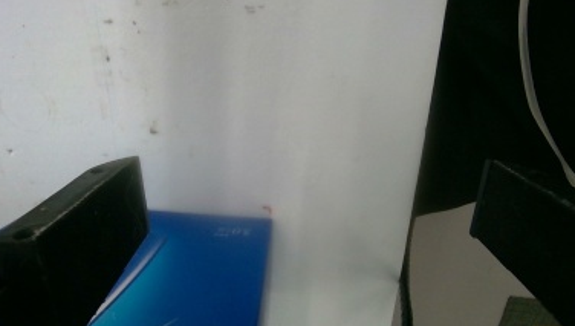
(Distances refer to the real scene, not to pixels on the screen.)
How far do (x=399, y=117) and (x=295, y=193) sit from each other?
12.2 cm

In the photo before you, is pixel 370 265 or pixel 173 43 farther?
pixel 370 265

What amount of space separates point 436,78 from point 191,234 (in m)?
0.263

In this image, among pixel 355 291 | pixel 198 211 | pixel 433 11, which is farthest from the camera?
pixel 355 291

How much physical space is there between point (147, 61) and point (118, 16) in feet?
0.145

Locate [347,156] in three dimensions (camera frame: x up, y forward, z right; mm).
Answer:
(6, 320, 57)

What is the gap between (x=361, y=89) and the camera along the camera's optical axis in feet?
0.979

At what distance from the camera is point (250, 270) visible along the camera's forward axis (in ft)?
0.869

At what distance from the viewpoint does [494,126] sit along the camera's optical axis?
14.84 inches

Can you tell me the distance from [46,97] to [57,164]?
6.9 cm

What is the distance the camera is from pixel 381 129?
1.018ft

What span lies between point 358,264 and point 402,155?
0.128m

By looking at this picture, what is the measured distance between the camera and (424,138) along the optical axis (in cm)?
31.4

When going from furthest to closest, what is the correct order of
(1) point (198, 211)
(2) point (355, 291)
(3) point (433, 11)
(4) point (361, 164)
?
(2) point (355, 291) > (1) point (198, 211) > (4) point (361, 164) > (3) point (433, 11)

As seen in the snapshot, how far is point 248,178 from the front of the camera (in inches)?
12.96

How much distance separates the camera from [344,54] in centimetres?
28.8

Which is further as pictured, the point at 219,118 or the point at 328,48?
the point at 219,118

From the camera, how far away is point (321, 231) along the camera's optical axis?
34.8cm

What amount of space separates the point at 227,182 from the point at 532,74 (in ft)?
1.116

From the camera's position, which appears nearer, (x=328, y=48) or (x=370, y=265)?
(x=328, y=48)

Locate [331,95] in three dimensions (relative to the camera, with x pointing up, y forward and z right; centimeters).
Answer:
(6.1, 30.0, 3.9)

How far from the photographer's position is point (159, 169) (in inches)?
12.90

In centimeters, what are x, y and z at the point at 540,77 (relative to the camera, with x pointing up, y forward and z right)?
(9.0, 35.4, 26.5)
